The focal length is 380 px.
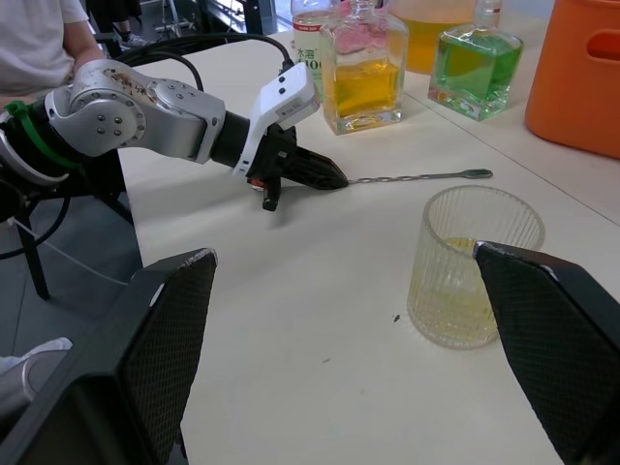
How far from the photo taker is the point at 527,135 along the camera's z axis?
451 mm

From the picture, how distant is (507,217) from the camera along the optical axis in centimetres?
24.0

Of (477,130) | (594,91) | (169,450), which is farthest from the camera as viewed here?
(477,130)

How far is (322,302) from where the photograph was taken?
0.29 metres

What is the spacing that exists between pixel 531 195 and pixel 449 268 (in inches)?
8.48

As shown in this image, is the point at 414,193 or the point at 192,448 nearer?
the point at 192,448

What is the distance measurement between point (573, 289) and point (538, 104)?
0.44 metres

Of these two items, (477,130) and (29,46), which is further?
(29,46)

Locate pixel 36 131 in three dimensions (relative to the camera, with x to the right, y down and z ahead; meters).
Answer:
(-0.205, -0.075, 0.285)

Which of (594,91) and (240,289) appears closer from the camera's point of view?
(240,289)

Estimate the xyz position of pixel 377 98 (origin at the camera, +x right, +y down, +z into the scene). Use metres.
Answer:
(0.081, -0.158, 0.454)

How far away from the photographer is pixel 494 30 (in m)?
0.44

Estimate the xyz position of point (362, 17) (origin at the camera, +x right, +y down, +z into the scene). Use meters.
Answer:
(0.058, -0.229, 0.407)

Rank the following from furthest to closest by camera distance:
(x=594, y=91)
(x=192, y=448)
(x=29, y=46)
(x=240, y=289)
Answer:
(x=29, y=46)
(x=594, y=91)
(x=240, y=289)
(x=192, y=448)

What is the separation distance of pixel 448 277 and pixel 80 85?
29.0cm

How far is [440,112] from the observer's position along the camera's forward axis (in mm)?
500

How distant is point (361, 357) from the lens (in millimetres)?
261

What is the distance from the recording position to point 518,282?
8.2 cm

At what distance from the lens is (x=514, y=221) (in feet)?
0.77

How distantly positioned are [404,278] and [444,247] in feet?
0.33

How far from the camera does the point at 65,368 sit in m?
0.06

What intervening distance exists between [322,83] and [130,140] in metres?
0.29

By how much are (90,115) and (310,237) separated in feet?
0.65
